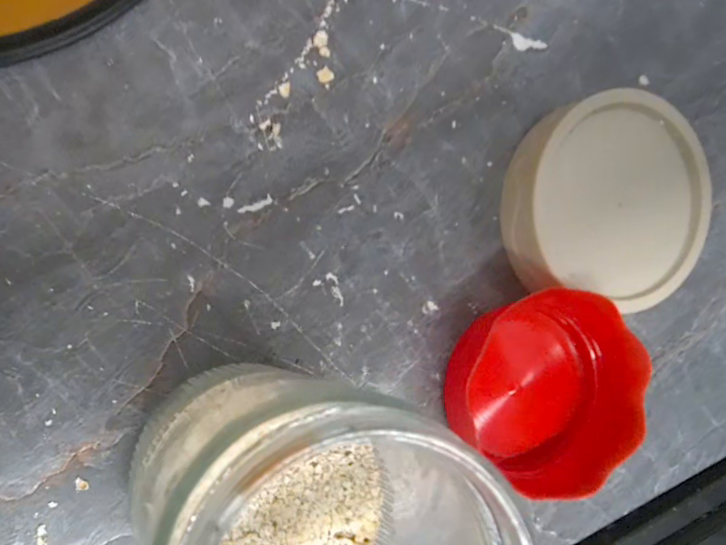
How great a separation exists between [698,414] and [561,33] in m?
0.163

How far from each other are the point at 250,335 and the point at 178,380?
31 mm

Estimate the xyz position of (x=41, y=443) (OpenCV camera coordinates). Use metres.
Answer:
(-0.112, 0.055, 0.196)

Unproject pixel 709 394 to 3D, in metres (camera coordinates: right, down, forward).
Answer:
(0.147, 0.054, 0.309)

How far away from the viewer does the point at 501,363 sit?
0.851 feet

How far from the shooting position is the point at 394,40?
0.847 ft

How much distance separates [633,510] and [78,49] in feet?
0.950

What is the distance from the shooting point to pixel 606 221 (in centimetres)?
27.1

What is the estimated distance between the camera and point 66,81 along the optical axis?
209 mm

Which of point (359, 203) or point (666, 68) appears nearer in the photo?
point (359, 203)

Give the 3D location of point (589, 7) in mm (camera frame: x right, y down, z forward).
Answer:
(84, -95, 292)

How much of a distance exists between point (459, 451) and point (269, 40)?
0.164m

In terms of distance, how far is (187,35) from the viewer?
22.7cm

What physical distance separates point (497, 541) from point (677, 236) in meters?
0.186

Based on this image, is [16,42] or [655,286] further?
[655,286]

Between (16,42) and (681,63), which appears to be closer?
(16,42)

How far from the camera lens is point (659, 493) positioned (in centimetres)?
29.7

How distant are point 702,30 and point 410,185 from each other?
144mm

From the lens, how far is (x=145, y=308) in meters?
0.214

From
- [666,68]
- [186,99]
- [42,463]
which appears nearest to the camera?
[42,463]

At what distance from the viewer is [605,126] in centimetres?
27.2

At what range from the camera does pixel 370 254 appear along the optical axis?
0.819ft

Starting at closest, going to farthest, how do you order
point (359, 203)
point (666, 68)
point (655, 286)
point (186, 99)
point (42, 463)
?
point (42, 463) < point (186, 99) < point (359, 203) < point (655, 286) < point (666, 68)
